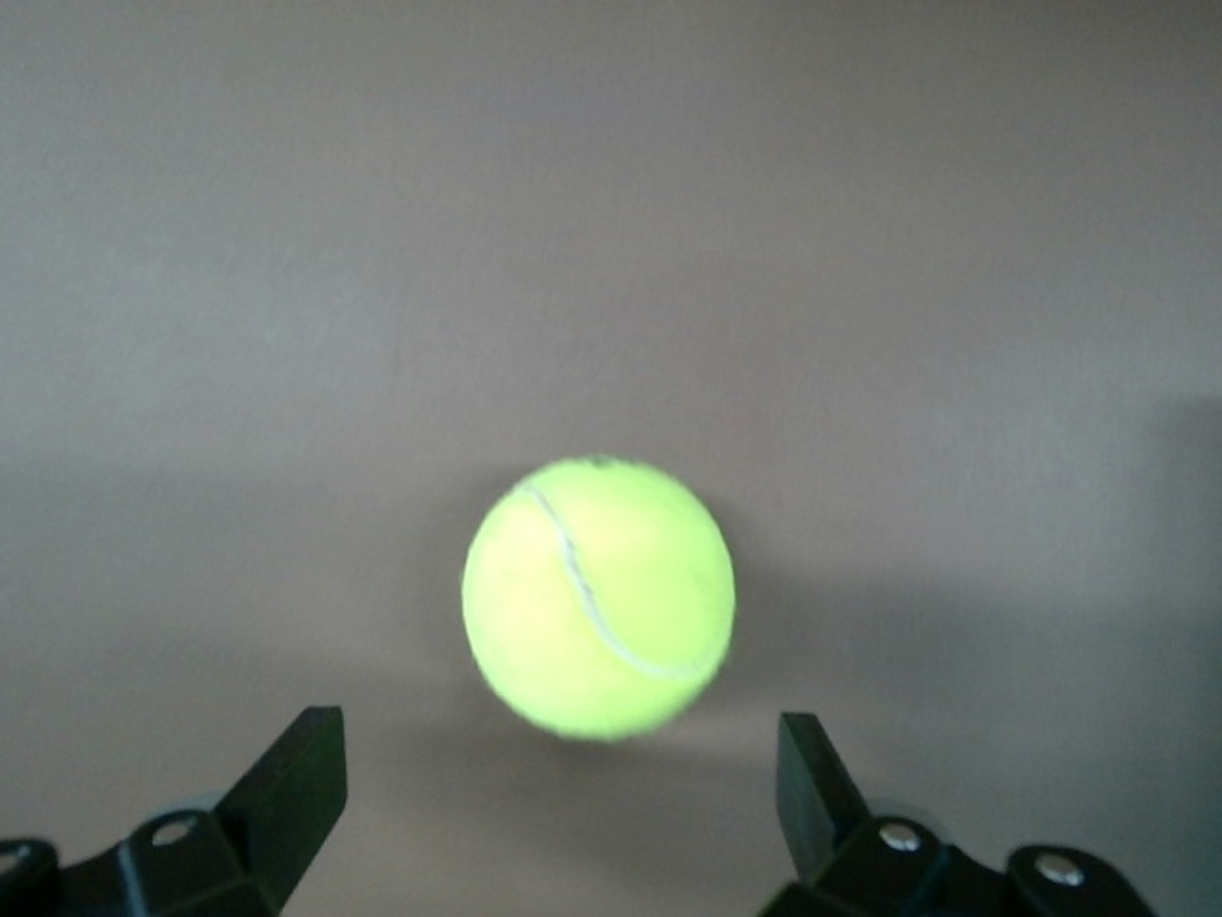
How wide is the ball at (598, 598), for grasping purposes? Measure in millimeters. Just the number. 69
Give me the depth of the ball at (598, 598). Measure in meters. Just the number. 0.171
